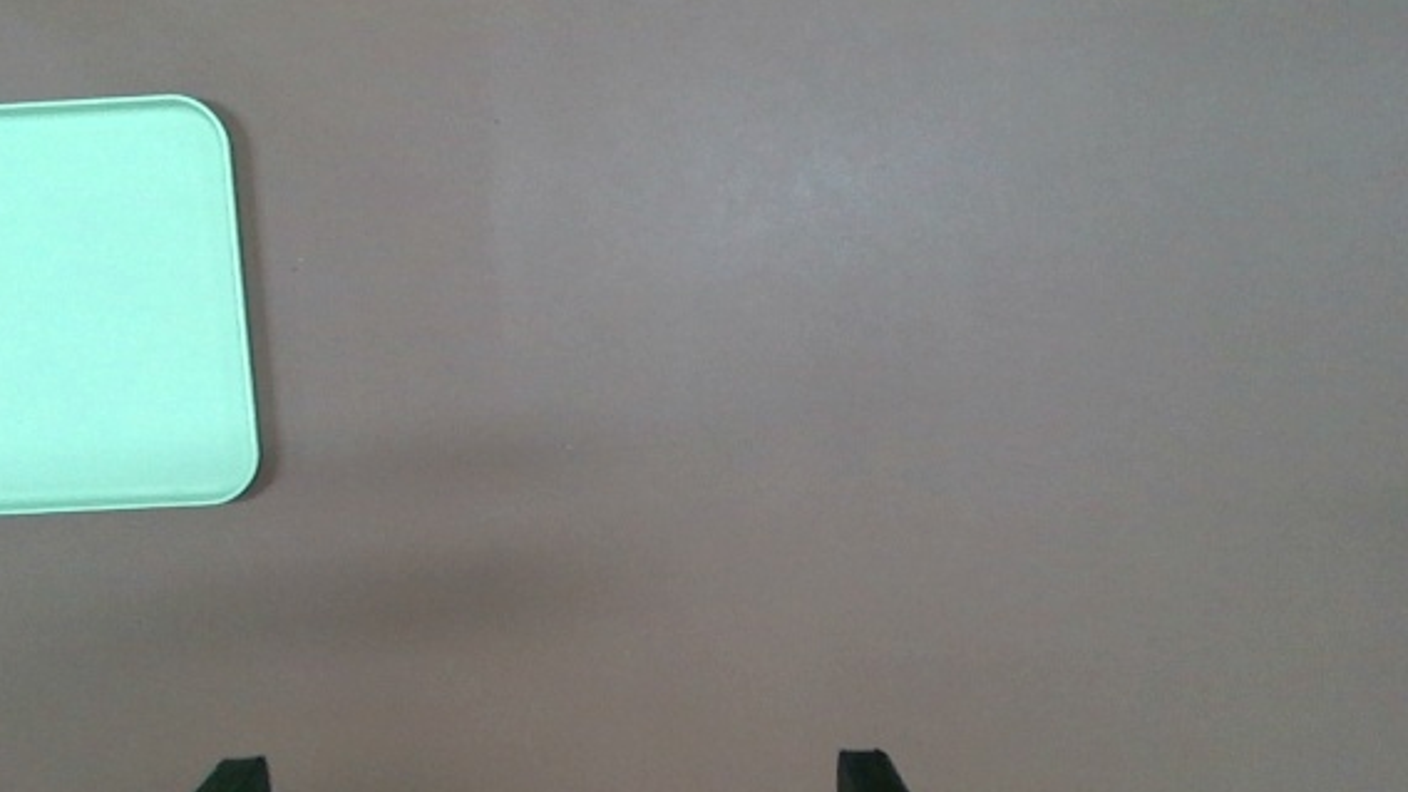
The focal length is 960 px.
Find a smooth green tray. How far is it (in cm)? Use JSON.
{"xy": [36, 341], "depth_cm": 63.1}
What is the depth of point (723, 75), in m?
0.609
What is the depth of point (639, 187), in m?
0.618
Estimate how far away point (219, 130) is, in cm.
61.2
